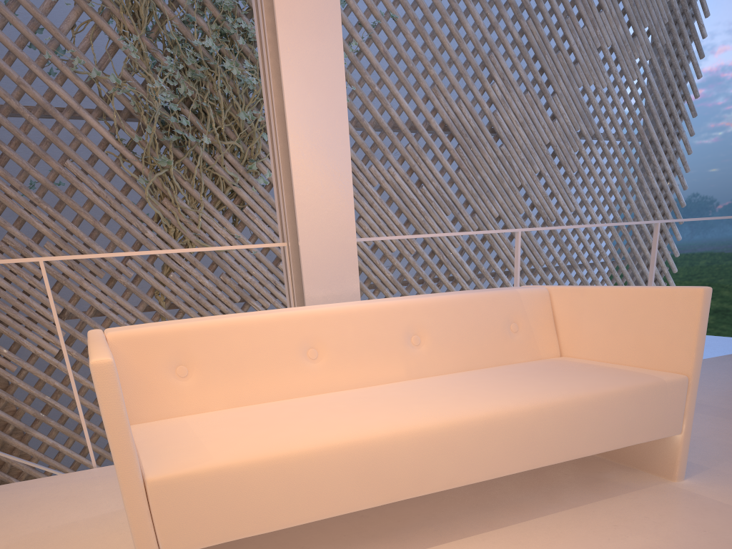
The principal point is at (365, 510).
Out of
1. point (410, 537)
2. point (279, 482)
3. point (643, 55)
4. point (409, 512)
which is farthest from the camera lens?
point (643, 55)

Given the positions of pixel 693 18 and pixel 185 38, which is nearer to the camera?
pixel 185 38

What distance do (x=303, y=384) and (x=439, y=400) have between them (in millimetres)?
289

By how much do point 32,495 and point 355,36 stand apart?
278 centimetres

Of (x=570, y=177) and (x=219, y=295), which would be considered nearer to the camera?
(x=219, y=295)

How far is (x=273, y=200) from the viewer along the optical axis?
9.33 ft

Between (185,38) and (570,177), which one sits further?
(570,177)

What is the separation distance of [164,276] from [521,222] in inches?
87.0

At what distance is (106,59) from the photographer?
2.41m

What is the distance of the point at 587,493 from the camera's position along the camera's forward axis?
1101 millimetres

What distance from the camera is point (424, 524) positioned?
3.36ft

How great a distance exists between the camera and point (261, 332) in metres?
1.07

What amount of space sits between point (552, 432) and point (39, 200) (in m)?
2.45

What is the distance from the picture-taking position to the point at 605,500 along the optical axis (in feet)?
3.49

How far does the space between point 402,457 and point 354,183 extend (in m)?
2.71

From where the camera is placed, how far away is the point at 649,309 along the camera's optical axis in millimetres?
1090

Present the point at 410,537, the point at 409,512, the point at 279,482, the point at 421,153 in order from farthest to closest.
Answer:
the point at 421,153, the point at 409,512, the point at 410,537, the point at 279,482

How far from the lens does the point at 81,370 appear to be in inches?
156

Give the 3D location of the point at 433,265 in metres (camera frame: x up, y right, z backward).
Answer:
(1.42, 0.39, -3.40)

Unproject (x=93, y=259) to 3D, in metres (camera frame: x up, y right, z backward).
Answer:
(1.09, -1.18, -2.55)

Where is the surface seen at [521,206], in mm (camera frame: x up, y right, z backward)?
(1861, 950, -3592)

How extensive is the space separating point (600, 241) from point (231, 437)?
4.13 m

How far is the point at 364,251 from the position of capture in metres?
3.17
